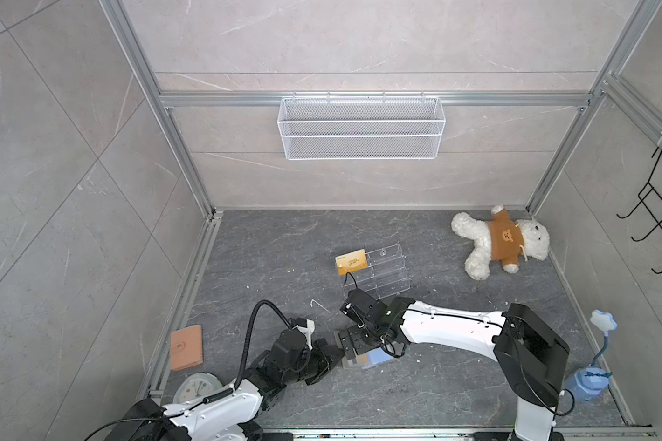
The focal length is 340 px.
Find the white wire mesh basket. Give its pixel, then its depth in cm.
(304, 133), 90.0 cm
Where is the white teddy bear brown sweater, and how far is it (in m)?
(506, 242), 1.045 m
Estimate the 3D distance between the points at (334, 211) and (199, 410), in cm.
82.3
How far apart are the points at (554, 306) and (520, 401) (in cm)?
53.2
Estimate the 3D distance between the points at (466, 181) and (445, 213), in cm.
13.2
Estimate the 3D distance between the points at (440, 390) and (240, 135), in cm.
91.5
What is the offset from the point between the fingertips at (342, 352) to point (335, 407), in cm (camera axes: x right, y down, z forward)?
-1.5, 11.8, -3.9
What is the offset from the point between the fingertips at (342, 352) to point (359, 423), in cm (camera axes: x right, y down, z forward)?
4.1, 14.4, -6.1
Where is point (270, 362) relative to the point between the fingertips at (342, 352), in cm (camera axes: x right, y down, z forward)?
-13.9, -3.9, -17.4
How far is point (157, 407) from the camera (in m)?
0.467
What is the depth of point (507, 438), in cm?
76.5
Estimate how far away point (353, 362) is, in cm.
84.7
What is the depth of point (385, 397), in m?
0.829
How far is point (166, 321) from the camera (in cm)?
101.0
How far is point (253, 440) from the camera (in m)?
0.654
